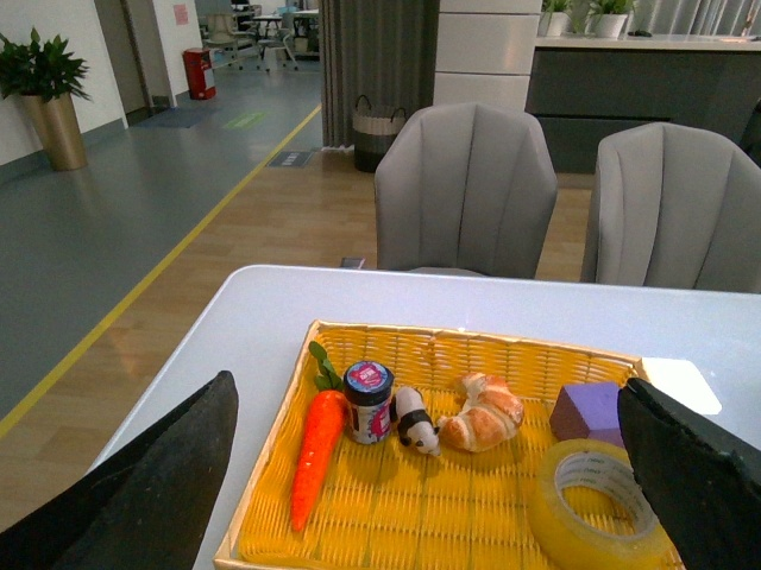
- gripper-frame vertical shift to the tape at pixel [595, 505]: Down 0.324 m
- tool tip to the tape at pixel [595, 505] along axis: 0.203 m
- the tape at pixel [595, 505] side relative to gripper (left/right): Right
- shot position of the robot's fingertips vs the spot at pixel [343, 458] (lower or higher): Higher
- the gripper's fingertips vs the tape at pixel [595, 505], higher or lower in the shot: Higher
